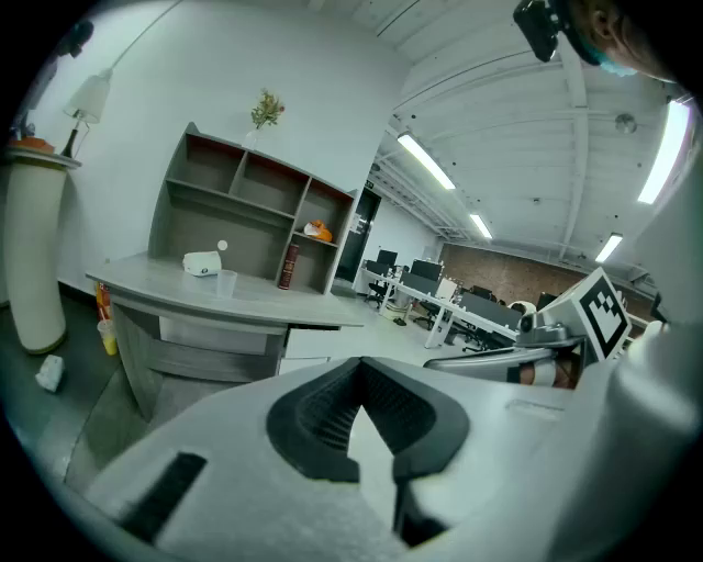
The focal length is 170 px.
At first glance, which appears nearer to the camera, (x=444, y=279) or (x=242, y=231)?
(x=242, y=231)

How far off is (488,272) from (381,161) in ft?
13.505

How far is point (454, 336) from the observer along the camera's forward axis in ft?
9.437

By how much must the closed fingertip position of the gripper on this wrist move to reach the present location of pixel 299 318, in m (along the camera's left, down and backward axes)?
(0.195, 0.078, -0.420)

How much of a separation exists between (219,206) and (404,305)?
3.323 m

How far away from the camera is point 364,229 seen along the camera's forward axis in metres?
3.689

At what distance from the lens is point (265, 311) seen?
0.493 m

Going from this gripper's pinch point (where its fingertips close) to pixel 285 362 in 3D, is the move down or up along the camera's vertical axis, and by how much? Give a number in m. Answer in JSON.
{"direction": "down", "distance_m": 0.267}

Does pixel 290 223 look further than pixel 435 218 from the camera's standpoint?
No

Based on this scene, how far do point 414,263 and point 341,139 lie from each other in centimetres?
250.7

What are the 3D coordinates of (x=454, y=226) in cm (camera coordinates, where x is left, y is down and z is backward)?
(-276.2, -148.7, -412.2)

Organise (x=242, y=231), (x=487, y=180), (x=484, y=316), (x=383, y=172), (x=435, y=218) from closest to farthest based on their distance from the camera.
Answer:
(x=242, y=231)
(x=484, y=316)
(x=487, y=180)
(x=383, y=172)
(x=435, y=218)

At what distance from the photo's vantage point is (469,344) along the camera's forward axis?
10.207ft

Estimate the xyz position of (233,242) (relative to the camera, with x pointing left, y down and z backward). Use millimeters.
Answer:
(611, -190, -712)

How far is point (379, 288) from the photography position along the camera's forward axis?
381.2 cm

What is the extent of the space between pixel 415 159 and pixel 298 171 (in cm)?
251.1

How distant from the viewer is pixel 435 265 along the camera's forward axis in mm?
2612

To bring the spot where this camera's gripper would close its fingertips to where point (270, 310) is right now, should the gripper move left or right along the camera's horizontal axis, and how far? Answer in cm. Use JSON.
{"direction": "left", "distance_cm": 29.0}

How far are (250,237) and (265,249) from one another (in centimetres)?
9.6

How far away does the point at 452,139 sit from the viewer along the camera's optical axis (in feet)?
5.260

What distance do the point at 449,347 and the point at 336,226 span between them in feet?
9.636

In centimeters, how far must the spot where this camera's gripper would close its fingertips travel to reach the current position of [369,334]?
230.4

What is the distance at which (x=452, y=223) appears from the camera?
406.4cm

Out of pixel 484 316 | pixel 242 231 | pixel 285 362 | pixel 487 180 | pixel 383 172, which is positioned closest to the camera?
pixel 285 362

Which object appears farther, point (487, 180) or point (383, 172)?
point (383, 172)

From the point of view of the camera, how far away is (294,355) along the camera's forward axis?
56.9 centimetres

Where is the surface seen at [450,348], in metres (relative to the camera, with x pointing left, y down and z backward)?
(-1.720, 1.243, -2.621)
